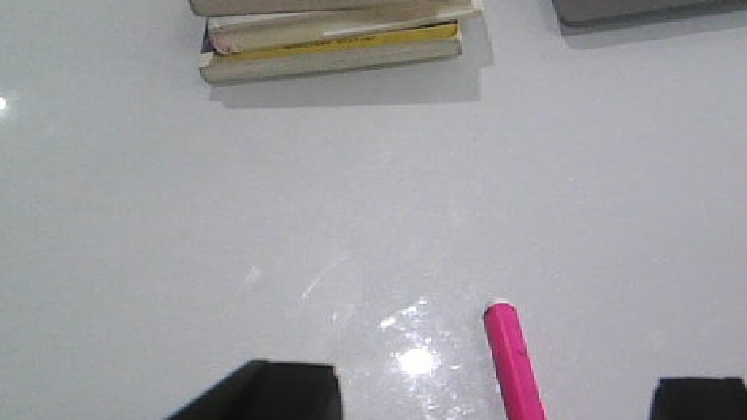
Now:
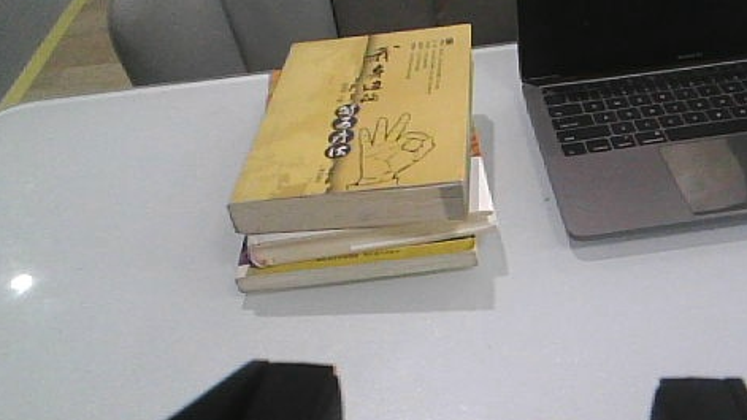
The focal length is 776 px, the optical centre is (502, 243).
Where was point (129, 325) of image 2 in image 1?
[89, 118]
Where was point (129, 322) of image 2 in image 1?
[89, 115]
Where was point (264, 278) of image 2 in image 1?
[230, 67]
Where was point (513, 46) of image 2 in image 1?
out of view
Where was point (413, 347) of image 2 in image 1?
[393, 140]
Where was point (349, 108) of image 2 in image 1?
out of view
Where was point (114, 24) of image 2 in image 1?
out of view
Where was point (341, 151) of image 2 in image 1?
out of view
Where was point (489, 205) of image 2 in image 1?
out of view
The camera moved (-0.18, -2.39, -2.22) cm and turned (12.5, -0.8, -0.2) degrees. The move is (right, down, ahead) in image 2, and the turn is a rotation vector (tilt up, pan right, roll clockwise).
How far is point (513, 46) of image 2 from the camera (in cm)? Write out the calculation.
In image 1: out of view, so can't triangulate
Estimated depth ≈ 73.7 cm
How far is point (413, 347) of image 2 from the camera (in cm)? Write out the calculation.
In image 1: (393, 140)
Lens distortion: small
With the camera's turn undone = (393, 140) rotated by (-12.5, 0.8, 0.2) degrees = (405, 310)
Disparity in y = 310 - 347 = -37 px
Pixels from centre = 310 - 243 = 67 px
Depth = (focal length * move down - pixels from centre * move ahead) / disparity = (776 * (-2.39) - 67 * (-2.22)) / (-37) = (-1854.64 - (-148.74)) / (-37) = -1705.9 / (-37) = 46.1 cm
